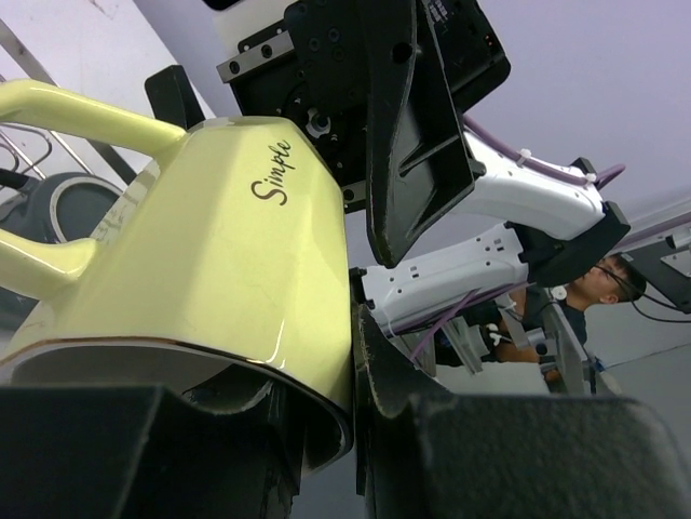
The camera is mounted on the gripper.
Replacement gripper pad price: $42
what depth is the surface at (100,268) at 9.4 centimeters
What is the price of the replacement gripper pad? $42
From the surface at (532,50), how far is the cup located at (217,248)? 70.8 centimeters
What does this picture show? A close-up from a robot's gripper shows a pale yellow mug marked "Simple" at its black fingers, with another white and black robot arm and a person in the background.
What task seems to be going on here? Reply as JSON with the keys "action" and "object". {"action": "gripping", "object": "yellow mug"}
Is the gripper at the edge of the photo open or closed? It is mostly closed, pinching the wall of the mug.
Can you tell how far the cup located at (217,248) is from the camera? 9.8 centimeters
